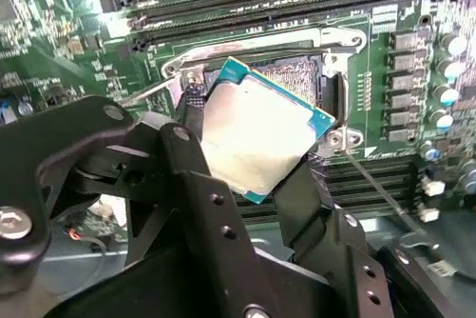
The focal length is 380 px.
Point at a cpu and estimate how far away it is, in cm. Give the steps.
Position in the image: (258, 126)
Opposite edges: (204, 104), (298, 162)
Size in pixels = √((298 - 204)² + (162 - 104)²) = 110 px
Real size ≈ 4.3 cm
Depth = focal length · real size / size in pixels = 380 · 4.3 / 110 = 14.9 cm
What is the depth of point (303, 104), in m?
0.14
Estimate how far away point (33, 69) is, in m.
0.20
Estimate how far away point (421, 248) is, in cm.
22.5
